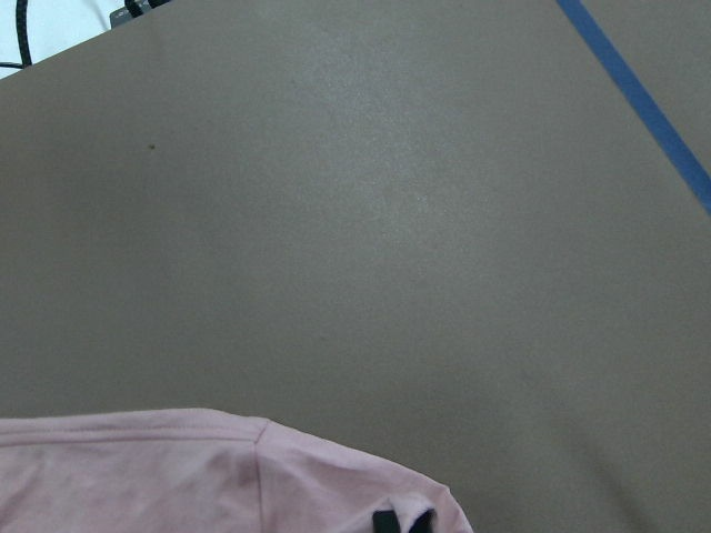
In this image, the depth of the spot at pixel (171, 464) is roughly 20.8 cm.
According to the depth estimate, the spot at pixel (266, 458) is 20.5 cm from the camera.
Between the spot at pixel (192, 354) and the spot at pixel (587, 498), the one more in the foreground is the spot at pixel (587, 498).
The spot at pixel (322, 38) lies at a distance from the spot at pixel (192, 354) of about 16.9 cm.
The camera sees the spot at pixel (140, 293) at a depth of 23.2 cm.
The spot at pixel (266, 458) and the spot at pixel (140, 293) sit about 9.3 cm from each other.
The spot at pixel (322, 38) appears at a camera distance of 26.4 cm.
